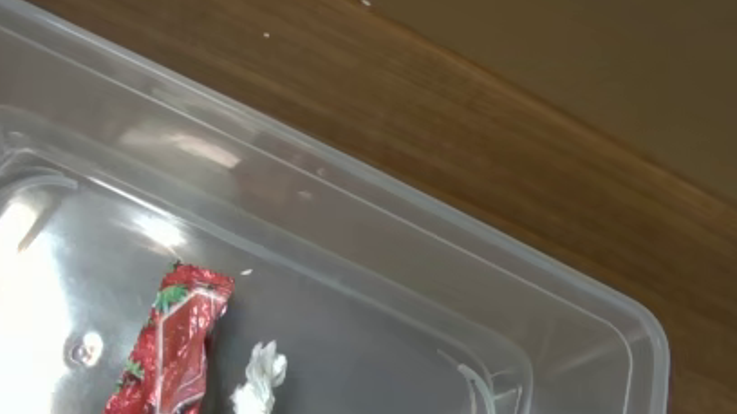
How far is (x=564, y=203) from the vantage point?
374mm

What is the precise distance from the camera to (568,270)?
229mm

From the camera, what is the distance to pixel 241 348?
0.282 metres

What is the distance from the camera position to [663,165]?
1.330 ft

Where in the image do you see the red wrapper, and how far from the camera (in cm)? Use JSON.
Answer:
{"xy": [154, 402], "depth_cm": 24.2}

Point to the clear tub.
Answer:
[560,308]

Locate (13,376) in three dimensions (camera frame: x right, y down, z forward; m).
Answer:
(-0.156, 0.075, 0.254)

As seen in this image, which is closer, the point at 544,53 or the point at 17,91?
the point at 17,91

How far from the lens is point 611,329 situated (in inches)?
8.95

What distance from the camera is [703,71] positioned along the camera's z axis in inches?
13.55

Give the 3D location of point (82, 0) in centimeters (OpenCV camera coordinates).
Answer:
(-17.2, -12.3, 36.5)

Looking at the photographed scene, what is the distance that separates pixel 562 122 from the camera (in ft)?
1.330

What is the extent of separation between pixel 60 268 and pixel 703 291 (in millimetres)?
373

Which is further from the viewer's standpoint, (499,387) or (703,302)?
(703,302)

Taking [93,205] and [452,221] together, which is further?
[93,205]

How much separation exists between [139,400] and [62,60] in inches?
5.64

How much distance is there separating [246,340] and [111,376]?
6.2 centimetres

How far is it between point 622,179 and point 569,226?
0.061 metres

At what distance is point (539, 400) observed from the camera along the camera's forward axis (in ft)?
0.954
